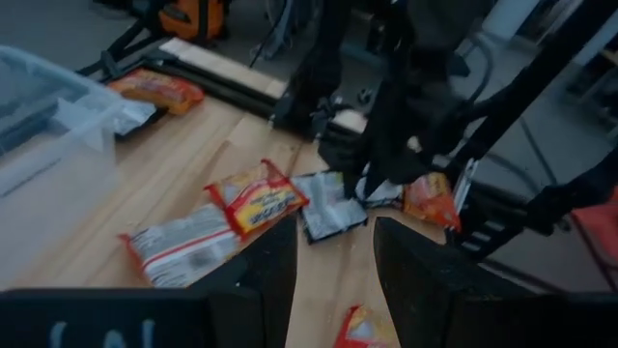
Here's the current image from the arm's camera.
Q: How far off is the black ramen packet near (333, 214) from the hand's fingertips (metres)? Return JSON.
A: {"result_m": 0.427}
